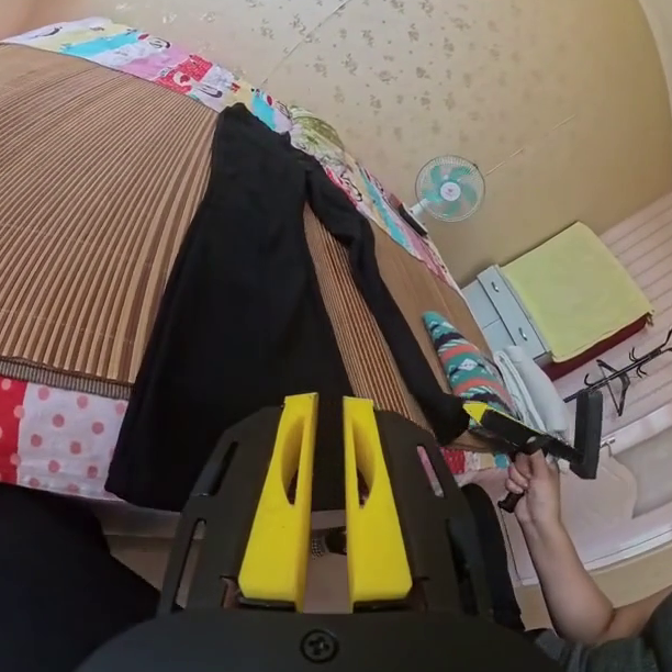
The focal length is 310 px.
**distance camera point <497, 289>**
I'd say 2608 millimeters.

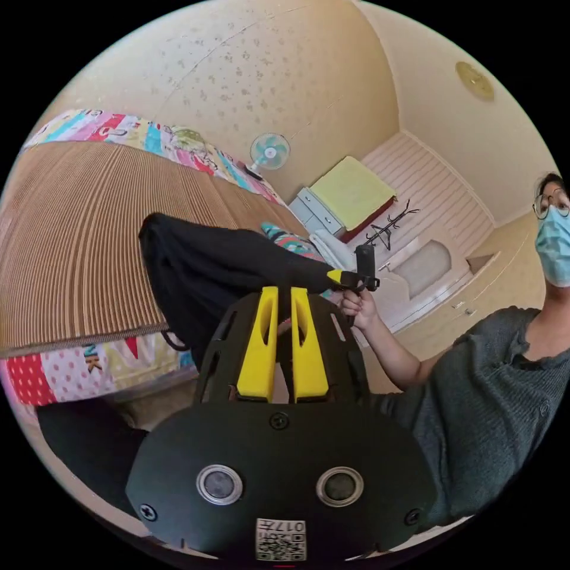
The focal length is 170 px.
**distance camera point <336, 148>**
I'd say 2050 millimeters.

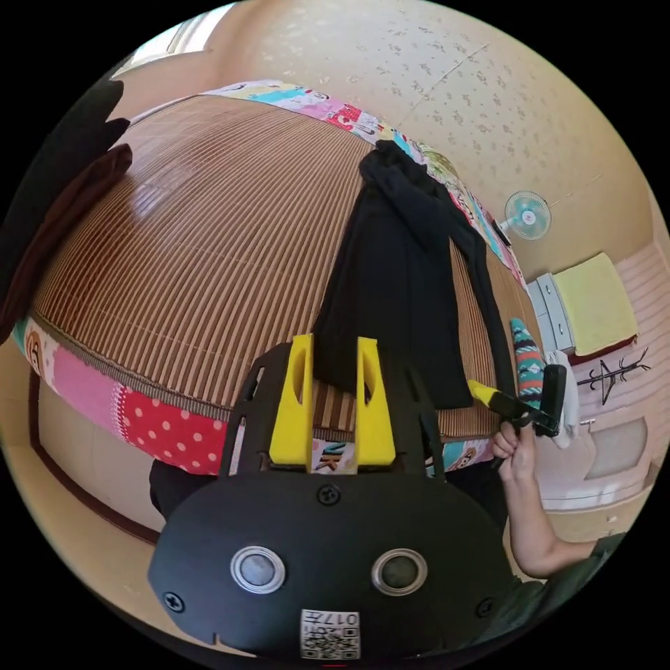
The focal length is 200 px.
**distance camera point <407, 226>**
I'd say 377 millimeters.

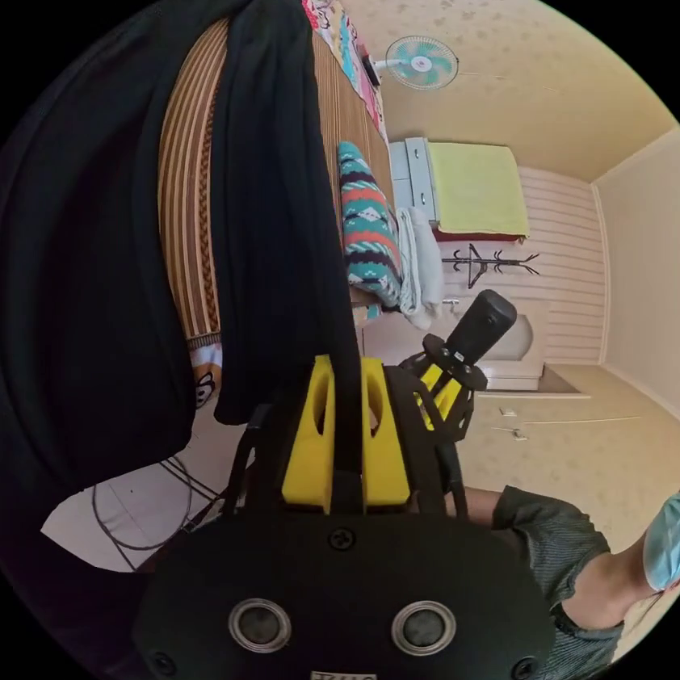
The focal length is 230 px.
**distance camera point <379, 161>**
I'd say 877 millimeters.

